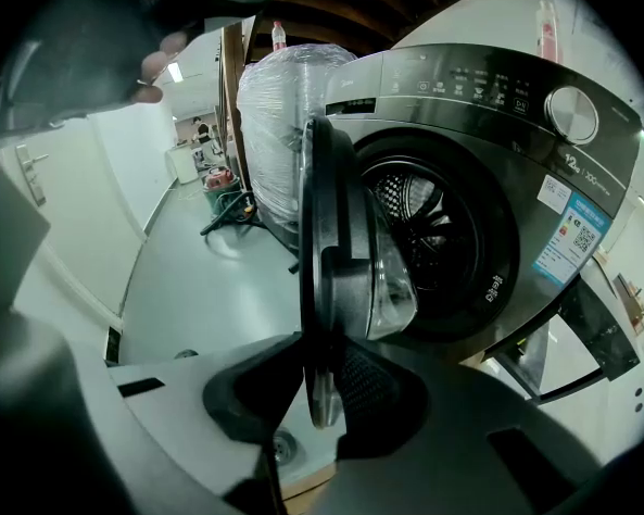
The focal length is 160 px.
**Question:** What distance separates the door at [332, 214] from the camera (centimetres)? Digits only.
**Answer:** 10.1

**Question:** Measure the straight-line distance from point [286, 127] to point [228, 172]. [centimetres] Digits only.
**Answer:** 84.3

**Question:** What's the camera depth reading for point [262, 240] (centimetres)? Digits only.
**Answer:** 115.2

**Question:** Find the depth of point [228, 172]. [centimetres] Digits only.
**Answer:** 114.8

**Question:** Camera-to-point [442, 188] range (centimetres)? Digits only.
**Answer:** 21.9

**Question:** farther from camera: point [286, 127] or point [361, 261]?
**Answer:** point [286, 127]

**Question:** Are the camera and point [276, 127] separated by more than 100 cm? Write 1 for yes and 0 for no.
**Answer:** 0

